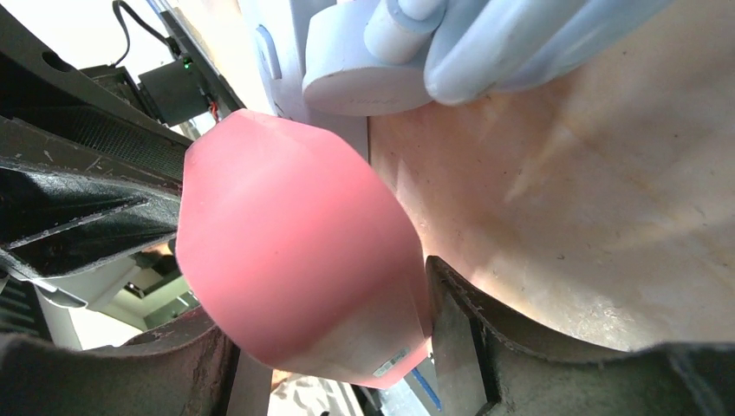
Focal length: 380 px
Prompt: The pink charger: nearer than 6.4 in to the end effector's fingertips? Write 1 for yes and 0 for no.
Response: 1

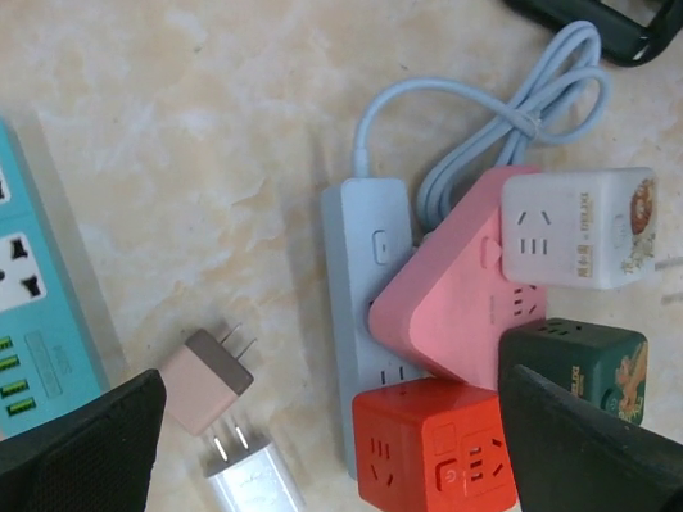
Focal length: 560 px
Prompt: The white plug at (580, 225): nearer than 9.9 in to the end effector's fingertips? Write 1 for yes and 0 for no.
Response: 1

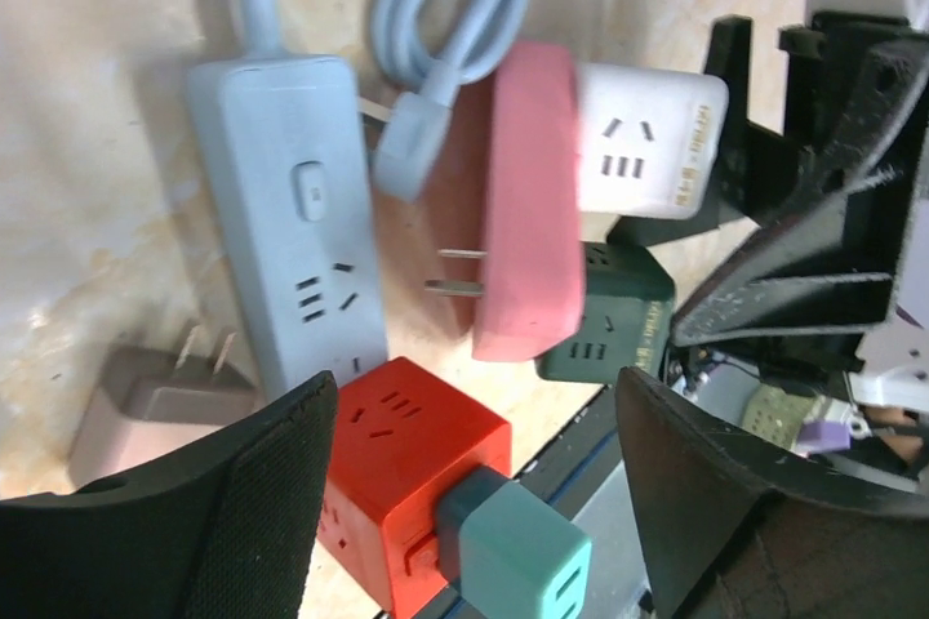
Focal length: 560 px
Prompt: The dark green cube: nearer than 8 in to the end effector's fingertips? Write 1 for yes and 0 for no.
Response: 1

